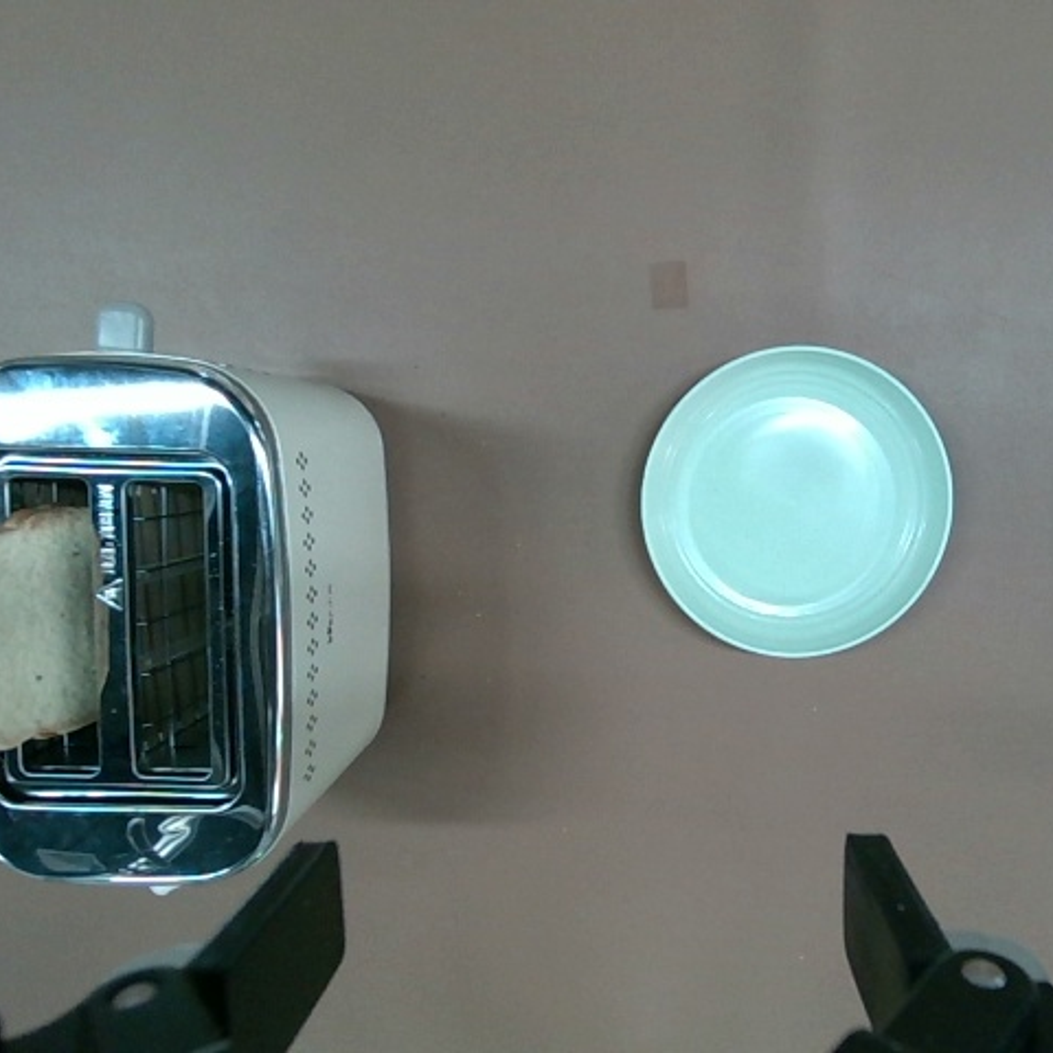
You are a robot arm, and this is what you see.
Question: Which one's further back, the plate at x=799, y=472 or the toaster?
a) the plate
b) the toaster
Answer: a) the plate

Question: For a 40 centimetres opening, is the plate at x=799, y=472 narrow enough?
a) Yes
b) No
Answer: a) Yes

